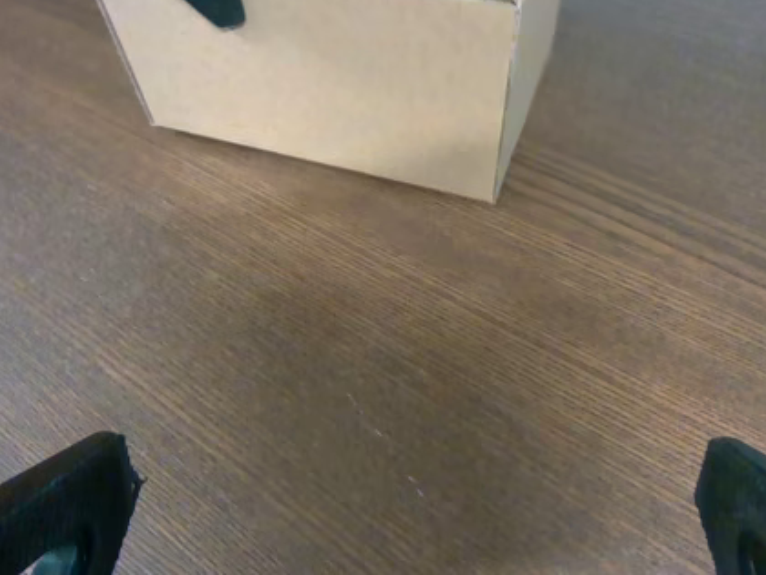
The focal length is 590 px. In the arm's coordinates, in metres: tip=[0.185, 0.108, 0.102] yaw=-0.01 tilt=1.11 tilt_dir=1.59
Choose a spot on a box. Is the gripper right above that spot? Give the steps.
Box: pixel (372, 75)
Spot straight below the gripper: below the image
Offset right in the image ≈ -0.023 m
Offset up in the image ≈ 0.177 m
Image right, in the arm's axes = (cos(yaw), sin(yaw)) = (cos(-0.01), sin(-0.01)) = (1.000, -0.010)
Image up, in the arm's axes = (-sin(yaw), cos(yaw)) = (0.010, 1.000)
Move = offset right · image right + offset up · image up = -0.023 · (1.000, -0.010) + 0.177 · (0.010, 1.000) = (-0.021, 0.177) m
New position = tip + move = (0.185, 0.108) + (-0.021, 0.177) = (0.164, 0.285) m
Distance to move = √((-0.021)² + 0.177²) = 0.178 m
Lined up (within 0.02 m)? 0.178 ≥ 0.02, so no
